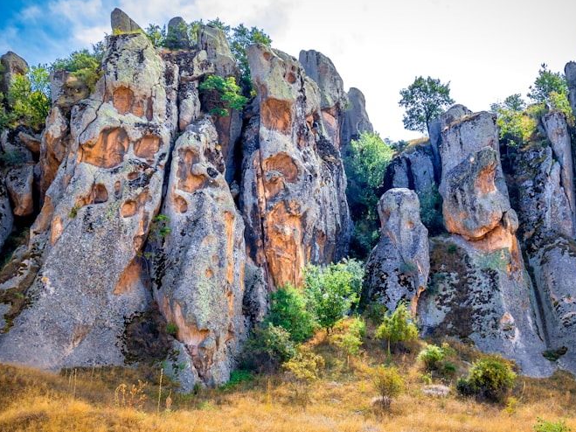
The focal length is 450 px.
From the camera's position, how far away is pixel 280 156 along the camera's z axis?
1144 inches

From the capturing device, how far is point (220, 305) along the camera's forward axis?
70.6 ft

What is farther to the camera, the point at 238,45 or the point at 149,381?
the point at 238,45

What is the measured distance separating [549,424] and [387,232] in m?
21.0

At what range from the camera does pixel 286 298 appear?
24.6m

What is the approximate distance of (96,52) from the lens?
35.0 metres

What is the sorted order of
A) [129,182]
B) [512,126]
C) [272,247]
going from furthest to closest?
[512,126] → [272,247] → [129,182]

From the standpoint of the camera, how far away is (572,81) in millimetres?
33587

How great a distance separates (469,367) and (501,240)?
9.83 meters

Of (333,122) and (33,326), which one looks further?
(333,122)

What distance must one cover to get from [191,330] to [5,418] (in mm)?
7598

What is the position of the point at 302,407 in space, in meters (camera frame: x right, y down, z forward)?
(0.63, 7.39, 17.85)

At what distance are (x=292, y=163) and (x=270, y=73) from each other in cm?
639

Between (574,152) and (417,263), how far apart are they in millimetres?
15663

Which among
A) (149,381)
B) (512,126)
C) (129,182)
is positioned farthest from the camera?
(512,126)

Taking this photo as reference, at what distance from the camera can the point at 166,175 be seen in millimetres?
24626

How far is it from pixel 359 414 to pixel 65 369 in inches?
456

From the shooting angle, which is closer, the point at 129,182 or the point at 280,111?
the point at 129,182

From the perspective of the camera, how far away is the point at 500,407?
731 inches

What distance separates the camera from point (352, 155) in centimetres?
4184

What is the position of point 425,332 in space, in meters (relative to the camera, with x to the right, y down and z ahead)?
(8.35, 7.04, 26.93)

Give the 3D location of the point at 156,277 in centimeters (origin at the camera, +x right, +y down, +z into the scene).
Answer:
(-625, 292, 2236)

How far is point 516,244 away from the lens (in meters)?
28.5
